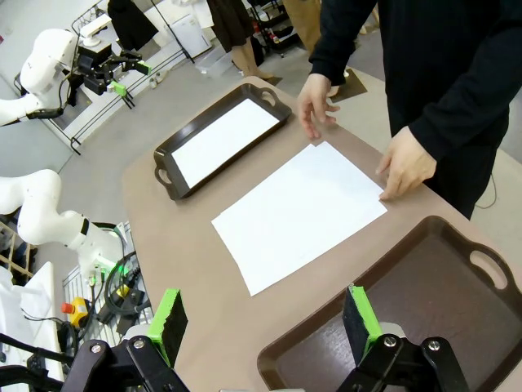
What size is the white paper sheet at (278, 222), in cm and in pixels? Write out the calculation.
Physical span ≈ 31.6 cm
Edge pixels: (231, 254), (360, 170)
Span in the image = sqrt((360 - 231)^2 + (254 - 170)^2) = 154 px
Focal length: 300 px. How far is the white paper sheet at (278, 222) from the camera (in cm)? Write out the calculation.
Distance from the camera = focal length * physical span / span in the image = 300 * 31.6 / 154 = 61.6 cm
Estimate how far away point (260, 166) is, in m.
0.707
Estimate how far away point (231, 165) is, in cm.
75.1
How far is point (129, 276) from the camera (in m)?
0.861
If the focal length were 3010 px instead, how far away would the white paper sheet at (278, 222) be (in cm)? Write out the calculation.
Distance from the camera = focal length * physical span / span in the image = 3010 * 31.6 / 154 = 617.6 cm
